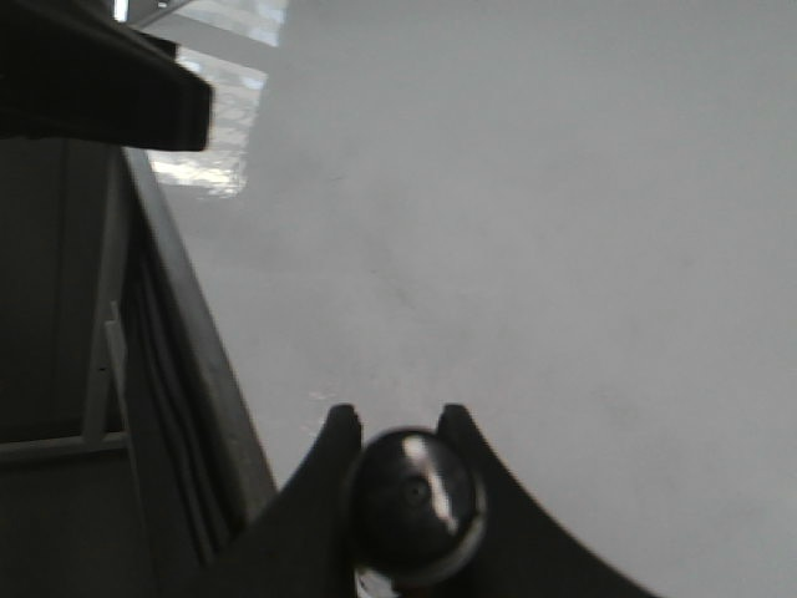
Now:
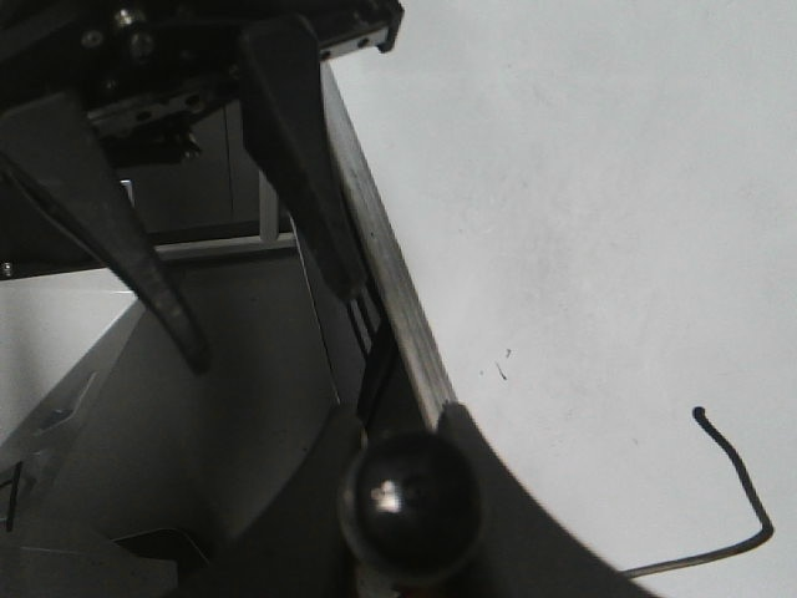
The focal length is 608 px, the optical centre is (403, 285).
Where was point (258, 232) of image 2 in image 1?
[80, 432]
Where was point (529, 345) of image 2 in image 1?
hidden
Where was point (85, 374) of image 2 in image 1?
out of view
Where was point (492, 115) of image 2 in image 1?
[362, 315]
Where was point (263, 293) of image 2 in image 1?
[74, 503]
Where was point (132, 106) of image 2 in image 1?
moved
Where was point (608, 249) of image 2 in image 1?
hidden
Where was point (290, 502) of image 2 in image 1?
on the gripper
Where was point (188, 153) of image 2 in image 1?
moved
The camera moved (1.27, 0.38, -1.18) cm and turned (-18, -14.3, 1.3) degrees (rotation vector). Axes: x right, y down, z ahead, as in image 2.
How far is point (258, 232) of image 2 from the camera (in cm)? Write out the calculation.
In image 1: (80, 432)
Lens distortion: small
Without the rotation = (80, 432) rotated by (18, 14.3, -1.3) degrees = (262, 238)
Parallax in y = 238 - 232 = 6 px, too small to triangulate
Depth by eye ≈ 135.2 cm
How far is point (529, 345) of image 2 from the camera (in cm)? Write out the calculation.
In image 1: hidden, so can't triangulate
Depth by eye ≈ 30.1 cm
